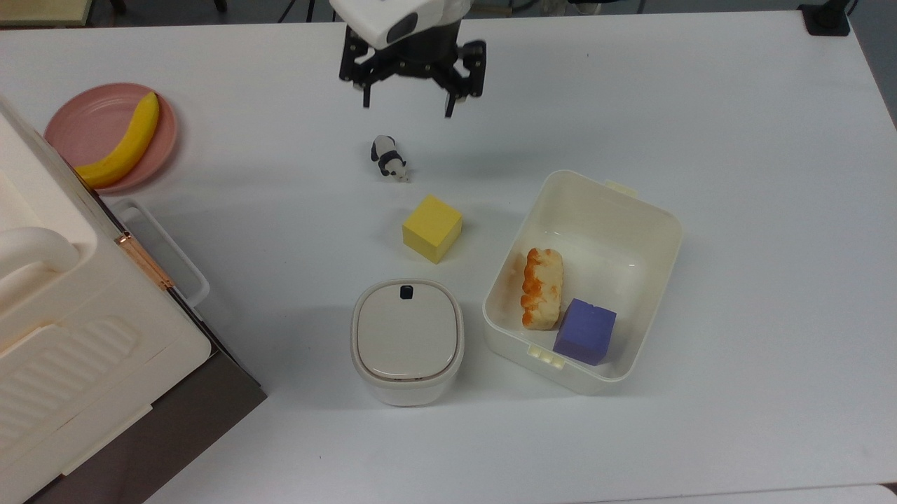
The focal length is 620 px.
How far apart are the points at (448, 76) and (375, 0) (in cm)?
16.2
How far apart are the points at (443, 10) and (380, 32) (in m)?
0.062
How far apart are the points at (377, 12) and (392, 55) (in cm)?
11.9
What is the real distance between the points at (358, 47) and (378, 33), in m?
0.117
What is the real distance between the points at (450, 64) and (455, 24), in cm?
6.8
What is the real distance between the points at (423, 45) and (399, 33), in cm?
5.8
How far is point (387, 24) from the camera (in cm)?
50.3
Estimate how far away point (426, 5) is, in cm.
50.9
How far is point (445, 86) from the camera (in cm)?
65.5
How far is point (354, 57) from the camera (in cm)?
62.5
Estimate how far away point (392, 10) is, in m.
0.504
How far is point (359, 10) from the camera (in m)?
0.505
